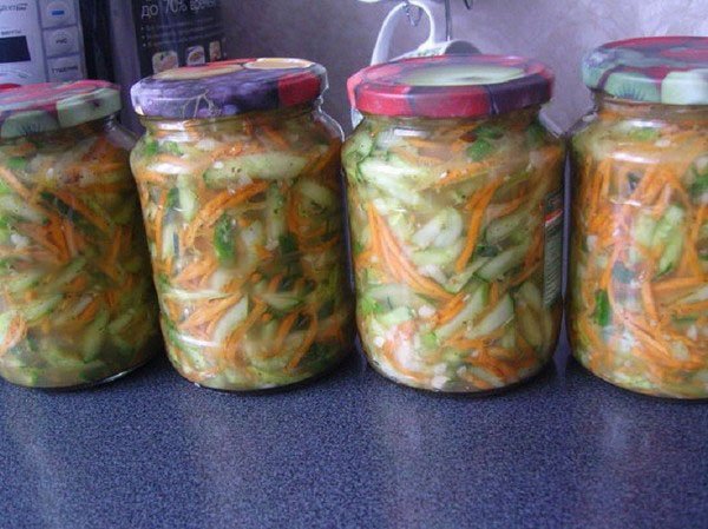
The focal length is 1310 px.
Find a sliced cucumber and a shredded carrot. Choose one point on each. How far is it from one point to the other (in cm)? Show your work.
Sliced cucumber: at (255, 167), depth ≈ 57.3 cm
Shredded carrot: at (476, 224), depth ≈ 55.7 cm
Gap across the image ≈ 9.8 cm
Depth gap = 57.3 − 55.7 = 1.6 cm
Distance = √(gap across the image² + depth gap²) = √(9.8² + 1.6²) = 9.9 cm
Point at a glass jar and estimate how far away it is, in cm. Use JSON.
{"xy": [456, 220], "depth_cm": 55.7}
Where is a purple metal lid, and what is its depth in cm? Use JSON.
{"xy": [229, 88], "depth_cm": 56.0}
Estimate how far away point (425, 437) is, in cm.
57.3
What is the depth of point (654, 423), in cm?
56.6
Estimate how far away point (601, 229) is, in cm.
56.8
